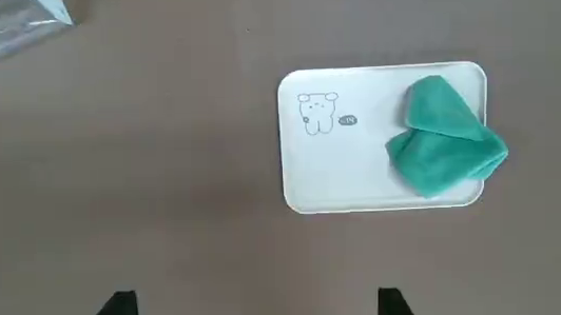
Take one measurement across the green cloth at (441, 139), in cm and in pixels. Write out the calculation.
True size ≈ 13.0 cm
Edges: (403, 175), (470, 112)
Size in the image = √((470 − 403)² + (175 − 112)²) = 92 px
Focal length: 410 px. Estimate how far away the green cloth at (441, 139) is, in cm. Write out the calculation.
Depth = focal length × true size ÷ size in the image = 410 × 13.0 ÷ 92 = 57.9 cm
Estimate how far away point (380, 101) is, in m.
0.610
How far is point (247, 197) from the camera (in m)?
0.643
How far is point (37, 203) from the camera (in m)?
0.655
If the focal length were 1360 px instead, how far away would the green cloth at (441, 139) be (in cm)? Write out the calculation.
Depth = focal length × true size ÷ size in the image = 1360 × 13.0 ÷ 92 = 192.2 cm
